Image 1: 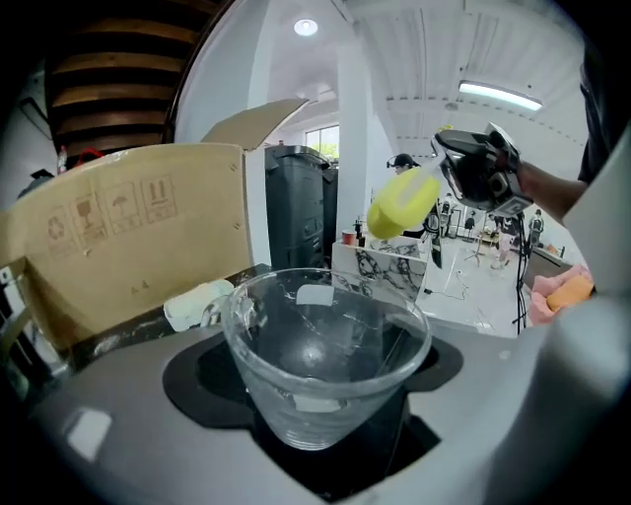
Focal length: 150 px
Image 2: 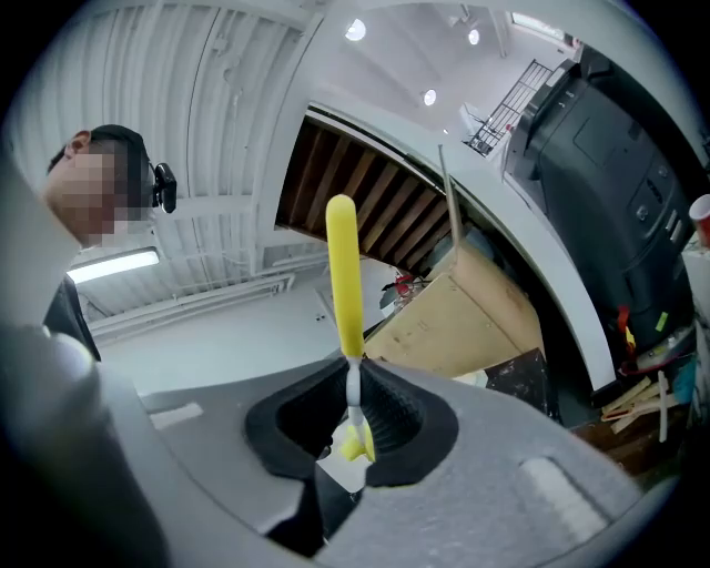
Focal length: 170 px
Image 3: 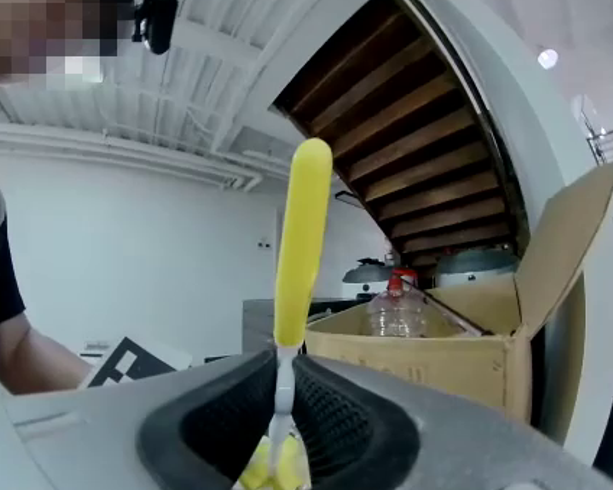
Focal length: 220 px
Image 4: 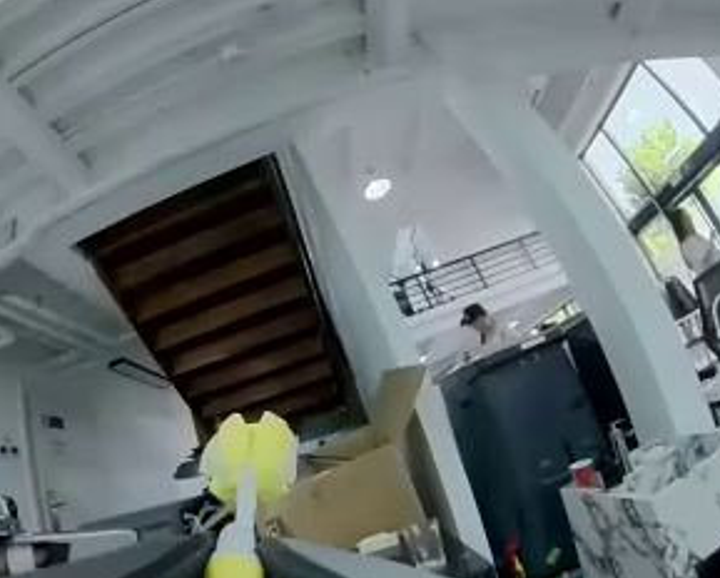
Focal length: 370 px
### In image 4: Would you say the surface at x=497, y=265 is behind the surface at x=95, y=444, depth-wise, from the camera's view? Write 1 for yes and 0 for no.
1

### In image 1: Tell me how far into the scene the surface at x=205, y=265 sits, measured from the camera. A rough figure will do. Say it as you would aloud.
twenty-six centimetres

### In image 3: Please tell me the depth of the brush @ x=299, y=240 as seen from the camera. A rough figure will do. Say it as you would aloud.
eight centimetres

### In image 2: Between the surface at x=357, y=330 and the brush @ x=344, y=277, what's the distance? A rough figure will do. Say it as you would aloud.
three centimetres

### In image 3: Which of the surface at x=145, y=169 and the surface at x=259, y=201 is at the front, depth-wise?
the surface at x=145, y=169

